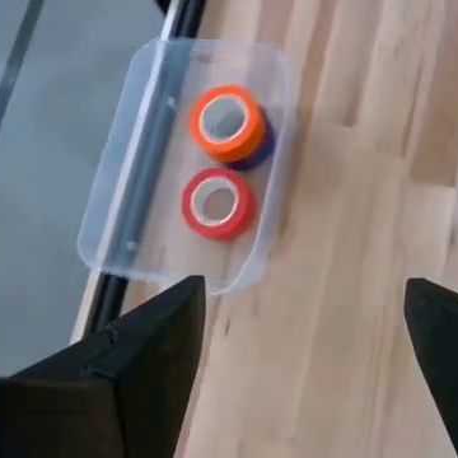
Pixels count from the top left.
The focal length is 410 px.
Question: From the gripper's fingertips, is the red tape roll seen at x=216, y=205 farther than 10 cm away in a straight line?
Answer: yes

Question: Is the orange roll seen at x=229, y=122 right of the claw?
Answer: no

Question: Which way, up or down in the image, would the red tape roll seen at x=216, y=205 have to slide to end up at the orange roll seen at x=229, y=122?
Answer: up

